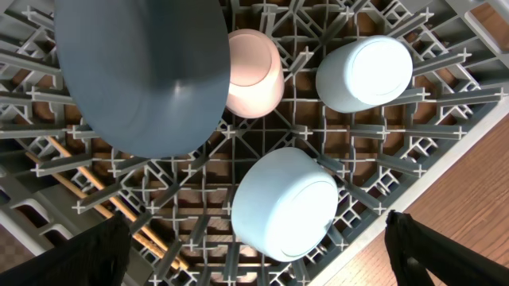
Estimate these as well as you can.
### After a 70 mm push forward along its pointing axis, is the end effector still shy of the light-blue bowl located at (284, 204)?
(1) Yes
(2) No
1

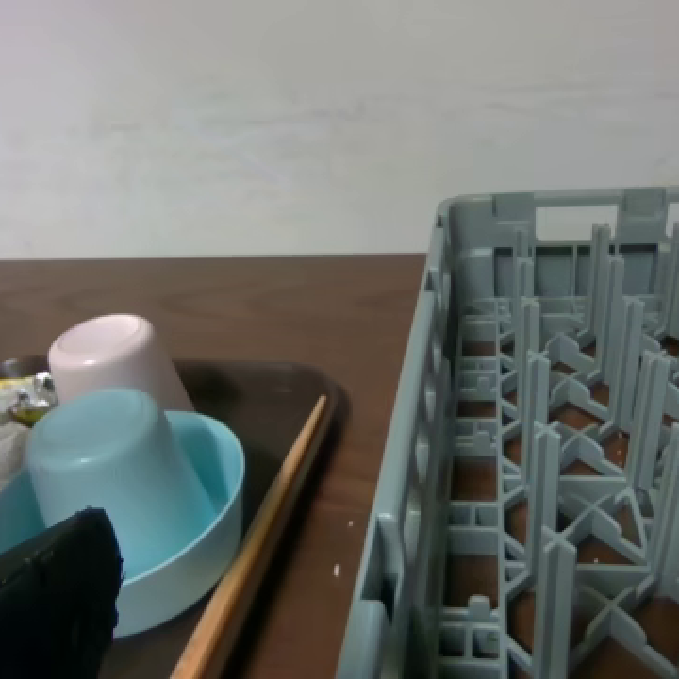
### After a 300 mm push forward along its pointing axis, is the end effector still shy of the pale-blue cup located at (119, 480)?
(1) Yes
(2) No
2

